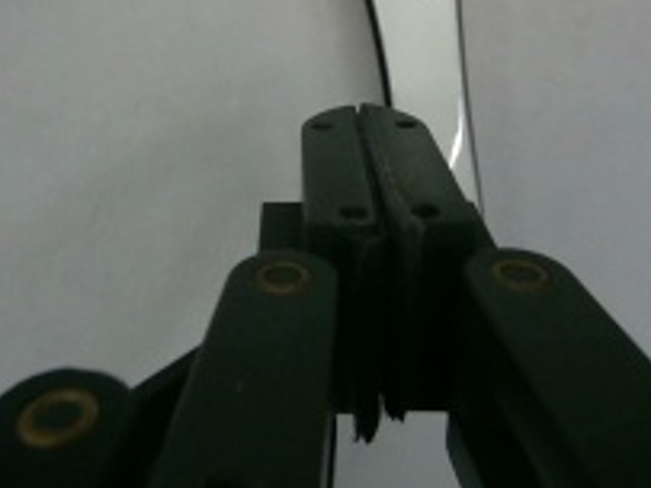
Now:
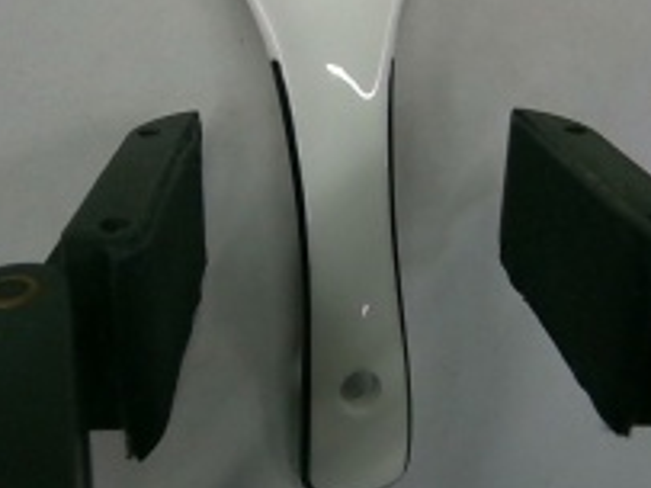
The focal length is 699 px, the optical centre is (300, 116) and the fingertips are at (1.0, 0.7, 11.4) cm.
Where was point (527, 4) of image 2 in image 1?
out of view
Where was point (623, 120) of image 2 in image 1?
out of view
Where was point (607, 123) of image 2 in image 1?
[644, 20]
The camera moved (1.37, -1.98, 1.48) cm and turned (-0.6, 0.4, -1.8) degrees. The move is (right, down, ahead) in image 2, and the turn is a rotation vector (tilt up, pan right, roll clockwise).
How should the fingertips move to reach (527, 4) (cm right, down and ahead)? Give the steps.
Same point in image 1: out of view, so can't triangulate
Depth by eye ≈ 12.4 cm
Right of the camera = (x − centre x) × depth ÷ focal length = (527 − 300) × 12.4 ÷ 699 = 4.0 cm
Down from the camera = (y − centre y) × depth ÷ focal length = (4 − 116) × 12.4 ÷ 699 = -2.0 cm
Offset = (right, down, depth) − fingertips = (4.0, -2.0, 12.4) − (1.0, 0.7, 11.4) = (3.0, -2.7, 1.0) cm
Between the fingers? no
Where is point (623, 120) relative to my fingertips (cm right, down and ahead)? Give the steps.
Same point in image 1: out of view, so can't triangulate
Depth by eye ≈ 12.5 cm
Right of the camera = (x − centre x) × depth ÷ focal length = (623 − 300) × 12.5 ÷ 699 = 5.8 cm
Down from the camera = (y − centre y) × depth ÷ focal length = (120 − 116) × 12.5 ÷ 699 = 0.1 cm
Offset = (right, down, depth) − fingertips = (5.8, 0.1, 12.5) − (1.0, 0.7, 11.4) = (4.8, -0.6, 1.1) cm
Between the fingers? maybe
